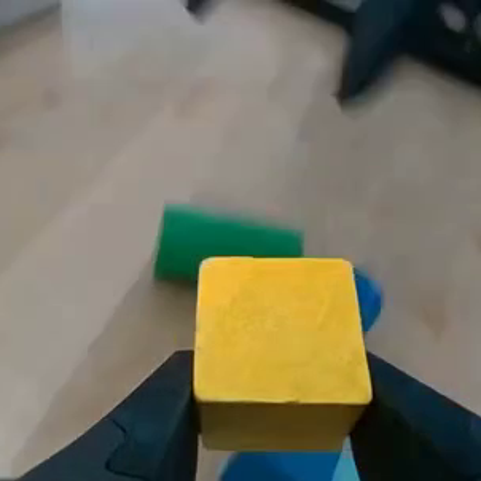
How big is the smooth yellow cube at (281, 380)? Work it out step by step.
Real size ≈ 3.6 cm
Edge pixels: (281, 258), (281, 449)
Size in the image = 449 − 258 = 191 px
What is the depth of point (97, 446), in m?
0.07
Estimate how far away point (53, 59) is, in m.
0.31
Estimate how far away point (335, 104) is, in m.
0.37
